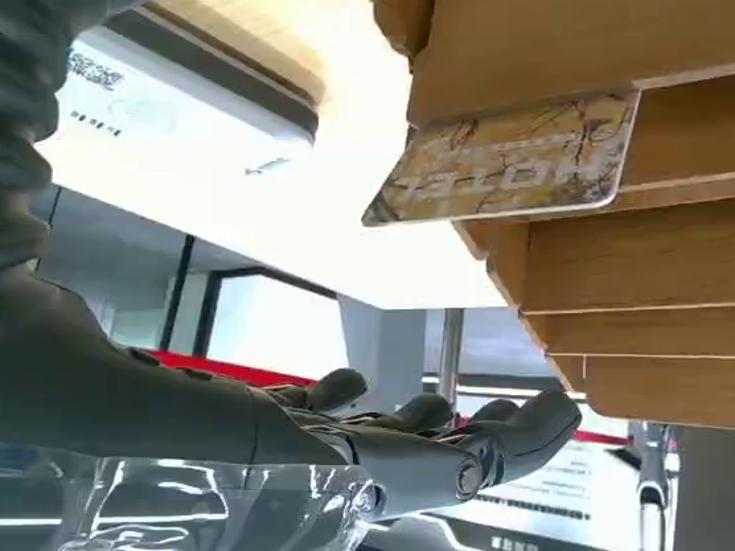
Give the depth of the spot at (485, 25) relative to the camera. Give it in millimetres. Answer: roughly 139 millimetres
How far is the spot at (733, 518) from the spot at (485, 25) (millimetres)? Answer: roughly 257 millimetres
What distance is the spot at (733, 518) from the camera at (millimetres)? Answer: roughly 253 millimetres
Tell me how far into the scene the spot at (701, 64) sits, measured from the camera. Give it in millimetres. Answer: roughly 102 millimetres
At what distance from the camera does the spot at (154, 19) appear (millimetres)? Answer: roughly 251 millimetres
